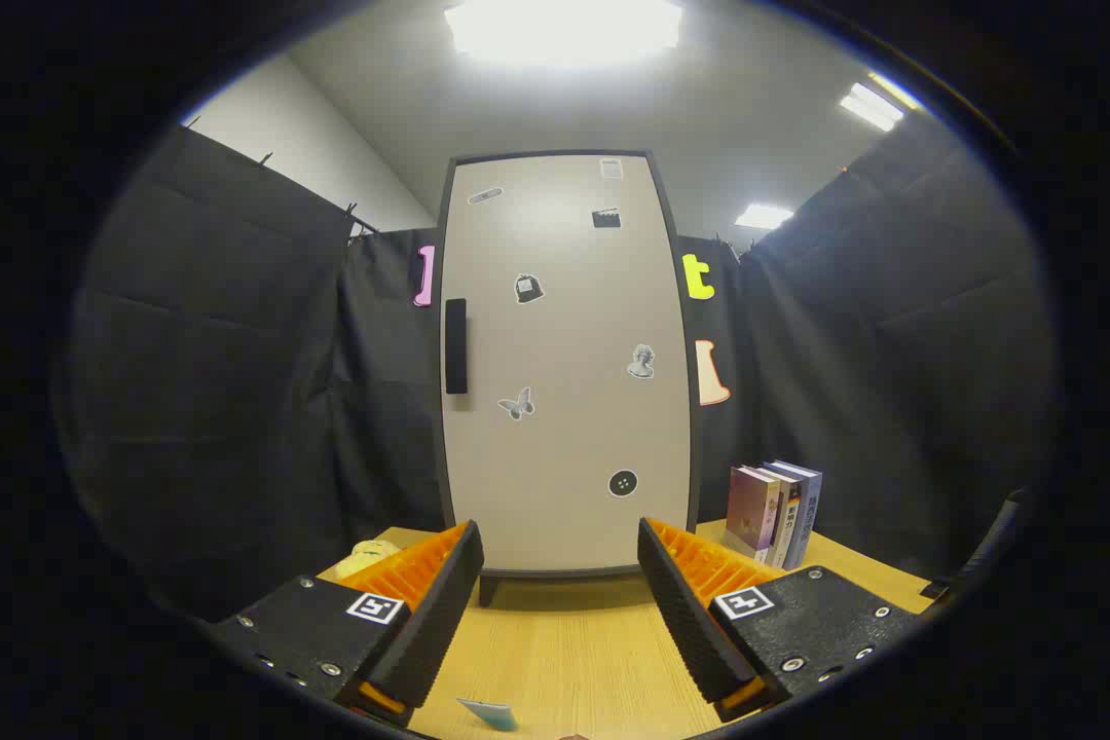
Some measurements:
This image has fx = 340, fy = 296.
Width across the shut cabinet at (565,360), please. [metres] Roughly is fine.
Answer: 0.36 m
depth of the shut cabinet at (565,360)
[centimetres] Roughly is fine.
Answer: 43 cm
